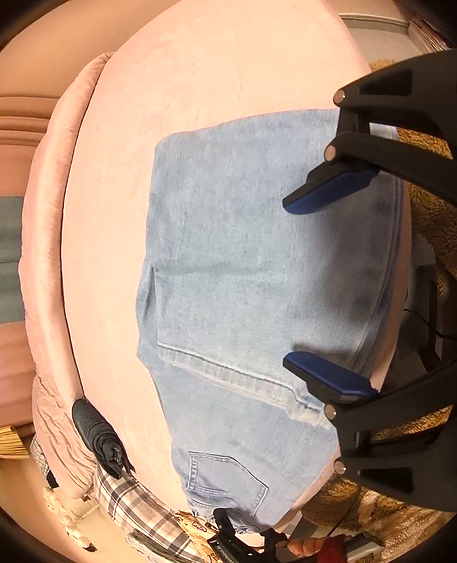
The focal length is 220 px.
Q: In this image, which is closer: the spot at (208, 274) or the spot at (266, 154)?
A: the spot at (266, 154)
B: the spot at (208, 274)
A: A
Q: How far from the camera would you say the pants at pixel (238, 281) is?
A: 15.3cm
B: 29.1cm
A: A
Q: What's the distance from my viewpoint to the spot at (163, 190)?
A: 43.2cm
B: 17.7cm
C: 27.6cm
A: B
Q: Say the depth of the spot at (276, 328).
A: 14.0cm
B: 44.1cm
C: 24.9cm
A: A
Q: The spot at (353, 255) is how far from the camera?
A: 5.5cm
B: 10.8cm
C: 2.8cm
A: B
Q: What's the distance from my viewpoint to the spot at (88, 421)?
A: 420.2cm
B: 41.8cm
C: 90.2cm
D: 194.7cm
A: B
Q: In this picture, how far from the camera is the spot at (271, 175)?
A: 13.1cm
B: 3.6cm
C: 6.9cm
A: A
